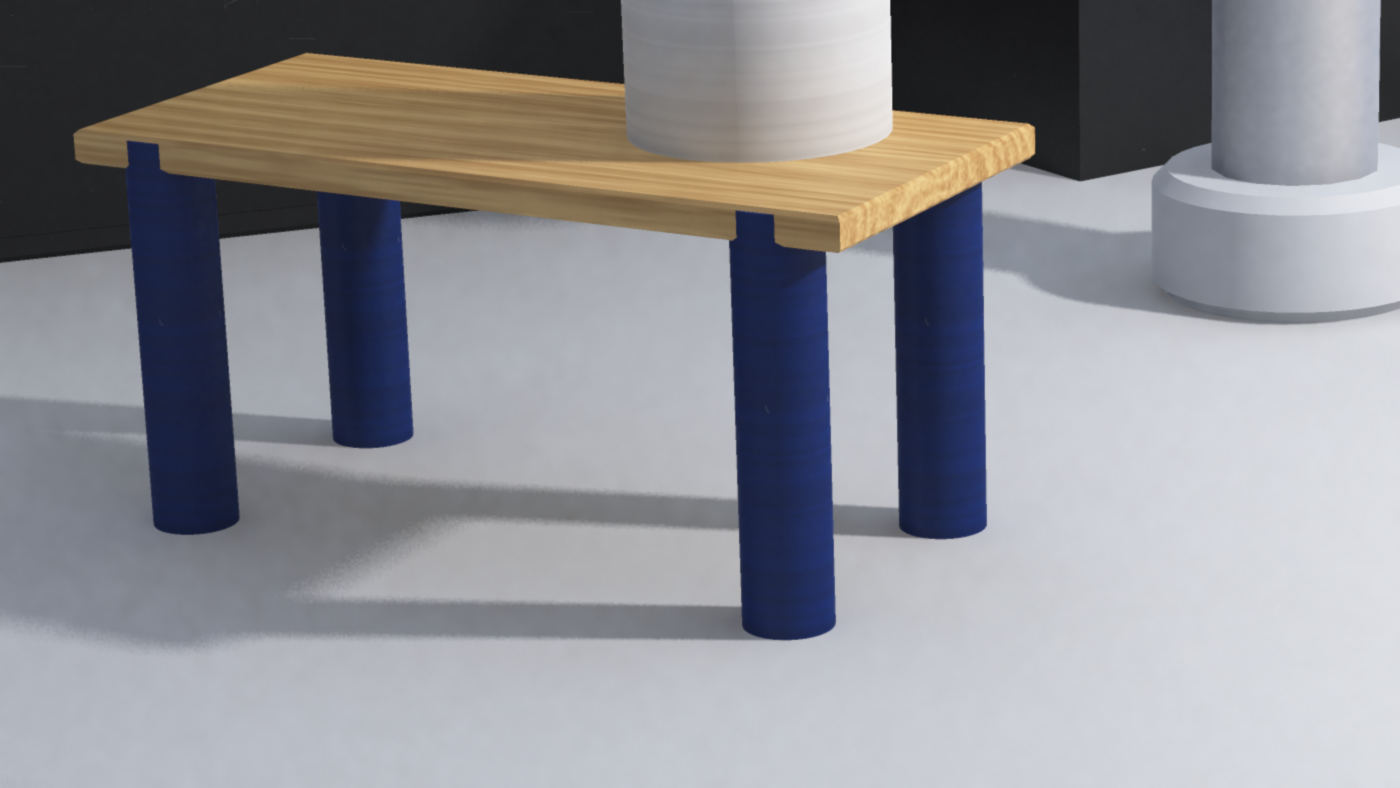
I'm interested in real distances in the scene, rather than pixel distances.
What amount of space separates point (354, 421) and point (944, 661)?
0.21m

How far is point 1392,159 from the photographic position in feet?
3.60

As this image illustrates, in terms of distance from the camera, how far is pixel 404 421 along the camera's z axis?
996 mm

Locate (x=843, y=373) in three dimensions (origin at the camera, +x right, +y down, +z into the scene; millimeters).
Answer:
(38, -5, 1040)

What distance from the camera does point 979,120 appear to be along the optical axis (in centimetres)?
89.5

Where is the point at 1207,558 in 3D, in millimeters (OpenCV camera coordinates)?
(114, 37, 893)

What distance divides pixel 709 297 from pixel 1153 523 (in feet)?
0.76

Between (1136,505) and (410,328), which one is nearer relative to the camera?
(1136,505)

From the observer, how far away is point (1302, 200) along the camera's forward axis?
1.06m

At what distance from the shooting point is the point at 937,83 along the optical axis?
4.209 ft

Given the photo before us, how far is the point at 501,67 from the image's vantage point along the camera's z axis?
3.931ft

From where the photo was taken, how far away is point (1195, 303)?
108.1 centimetres

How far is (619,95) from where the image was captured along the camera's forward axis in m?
0.93

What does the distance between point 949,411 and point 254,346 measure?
255 mm

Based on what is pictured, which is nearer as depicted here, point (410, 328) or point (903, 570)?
point (903, 570)

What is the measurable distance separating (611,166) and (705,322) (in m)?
0.23

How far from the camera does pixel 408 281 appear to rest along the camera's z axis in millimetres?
1143

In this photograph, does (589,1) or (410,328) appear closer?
(410,328)

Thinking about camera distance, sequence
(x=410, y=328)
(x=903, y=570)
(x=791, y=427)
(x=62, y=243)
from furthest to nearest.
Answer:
(x=62, y=243) > (x=410, y=328) > (x=903, y=570) > (x=791, y=427)

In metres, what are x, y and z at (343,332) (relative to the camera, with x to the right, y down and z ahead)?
(-0.089, -0.015, 0.985)

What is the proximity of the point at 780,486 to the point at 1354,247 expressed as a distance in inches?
10.89

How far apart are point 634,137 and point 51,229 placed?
34.5 centimetres

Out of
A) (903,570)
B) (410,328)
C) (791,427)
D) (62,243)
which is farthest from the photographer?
(62,243)
